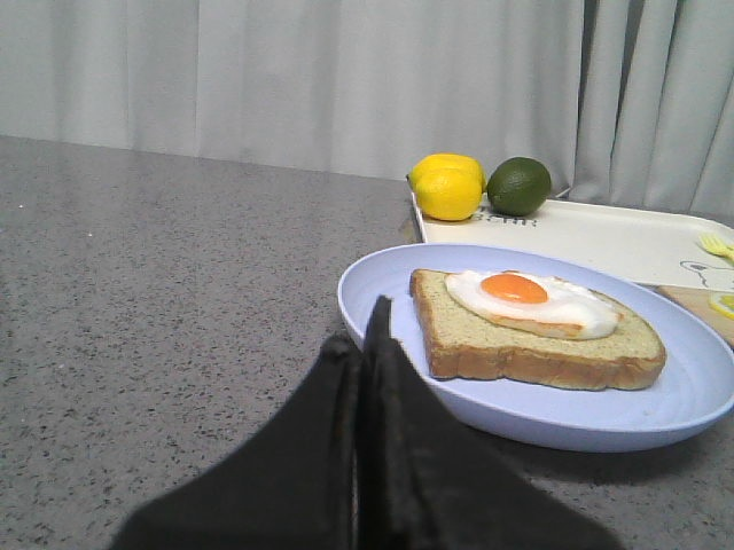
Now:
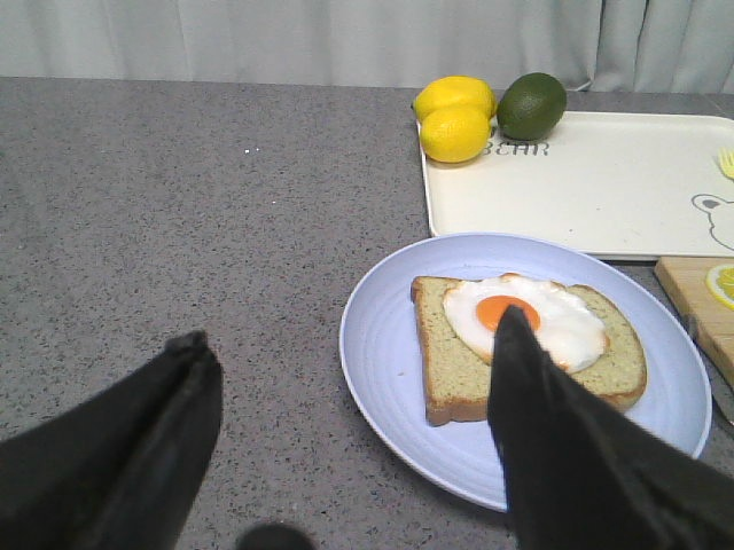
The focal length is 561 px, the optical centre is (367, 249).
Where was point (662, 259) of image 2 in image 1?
[662, 287]
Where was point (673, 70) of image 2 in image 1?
[645, 185]
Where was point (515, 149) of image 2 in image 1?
[505, 220]
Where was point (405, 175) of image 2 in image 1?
[400, 225]
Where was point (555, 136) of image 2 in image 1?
[542, 217]
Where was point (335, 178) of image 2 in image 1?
[331, 221]
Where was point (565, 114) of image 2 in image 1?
[550, 202]
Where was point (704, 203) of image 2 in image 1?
[692, 266]
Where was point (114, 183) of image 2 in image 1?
[108, 203]
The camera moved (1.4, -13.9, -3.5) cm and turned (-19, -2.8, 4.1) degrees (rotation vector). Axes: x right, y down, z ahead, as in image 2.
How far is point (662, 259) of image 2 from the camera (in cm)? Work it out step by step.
Same point in image 1: (662, 287)
Lens distortion: small
With the camera's turn undone = (662, 287) rotated by (19, 2.8, -4.1) degrees = (706, 72)
Parallax in y = 72 - 259 = -187 px
Pixels from centre = 72 - 249 = -177 px
Depth = (focal length * move down - pixels from centre * move ahead) / parallax = (561 * (-13.9) - (-177) * (-3.5)) / (-187) = (-7797.9 - 619.5) / (-187) = -8417.4 / (-187) = 45.0 cm
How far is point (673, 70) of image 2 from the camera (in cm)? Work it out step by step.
Same point in image 1: (645, 185)
Lens distortion: small
With the camera's turn undone = (645, 185) rotated by (19, 2.8, -4.1) degrees = (700, -48)
Parallax in y = -48 - 70 = -118 px
Pixels from centre = -48 - 249 = -297 px
Depth = (focal length * move down - pixels from centre * move ahead) / parallax = (561 * (-13.9) - (-297) * (-3.5)) / (-118) = (-7797.9 - 1039.5) / (-118) = -8837.4 / (-118) = 74.9 cm
